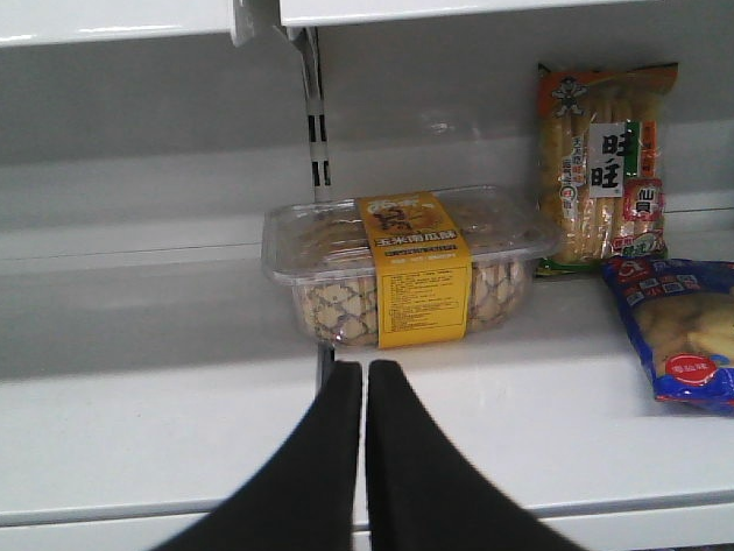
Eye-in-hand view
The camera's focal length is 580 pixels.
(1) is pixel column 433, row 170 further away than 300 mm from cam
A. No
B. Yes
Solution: B.
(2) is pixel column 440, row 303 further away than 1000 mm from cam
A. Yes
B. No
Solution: B.
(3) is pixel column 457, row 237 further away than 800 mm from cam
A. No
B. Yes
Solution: A.
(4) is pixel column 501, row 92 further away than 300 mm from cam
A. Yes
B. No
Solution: A.
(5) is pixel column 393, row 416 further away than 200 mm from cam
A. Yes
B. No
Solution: B.
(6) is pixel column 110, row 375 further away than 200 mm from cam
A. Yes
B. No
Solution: A.
